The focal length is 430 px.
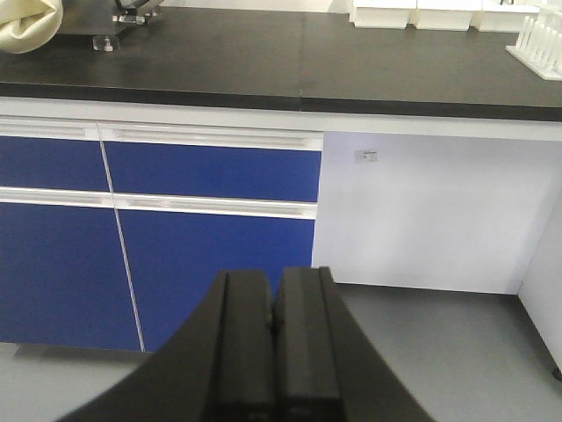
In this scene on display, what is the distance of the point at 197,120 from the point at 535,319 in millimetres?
1047

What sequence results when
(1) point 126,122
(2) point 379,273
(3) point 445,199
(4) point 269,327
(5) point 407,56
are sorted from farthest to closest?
(2) point 379,273
(3) point 445,199
(5) point 407,56
(1) point 126,122
(4) point 269,327

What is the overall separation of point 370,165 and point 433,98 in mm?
426

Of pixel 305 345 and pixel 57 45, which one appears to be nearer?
pixel 305 345

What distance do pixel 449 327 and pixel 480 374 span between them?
0.142 meters

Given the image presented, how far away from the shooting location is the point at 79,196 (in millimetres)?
829

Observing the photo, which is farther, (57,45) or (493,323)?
(493,323)

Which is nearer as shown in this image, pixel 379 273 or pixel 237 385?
pixel 237 385

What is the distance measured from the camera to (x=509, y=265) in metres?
1.245

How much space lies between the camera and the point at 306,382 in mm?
74

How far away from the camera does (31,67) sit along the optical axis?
2.538 feet

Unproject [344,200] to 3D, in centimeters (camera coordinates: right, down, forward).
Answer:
(19.6, 2.1, 117.4)

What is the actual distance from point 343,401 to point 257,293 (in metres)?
0.038

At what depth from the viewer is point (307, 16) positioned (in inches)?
47.53

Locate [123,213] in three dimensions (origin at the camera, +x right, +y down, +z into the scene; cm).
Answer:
(-28.8, 4.1, 84.2)

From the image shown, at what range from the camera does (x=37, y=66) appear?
779mm

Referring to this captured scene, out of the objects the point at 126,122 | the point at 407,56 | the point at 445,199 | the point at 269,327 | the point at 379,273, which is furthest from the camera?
the point at 379,273

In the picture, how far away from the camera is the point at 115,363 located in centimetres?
109.1

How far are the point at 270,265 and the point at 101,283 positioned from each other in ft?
1.226

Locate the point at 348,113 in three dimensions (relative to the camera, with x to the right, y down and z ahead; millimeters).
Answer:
(118, -122, 674)

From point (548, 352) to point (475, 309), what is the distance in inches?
7.69

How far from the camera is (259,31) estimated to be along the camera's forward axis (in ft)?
3.436

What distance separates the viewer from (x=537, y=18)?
87.7 cm
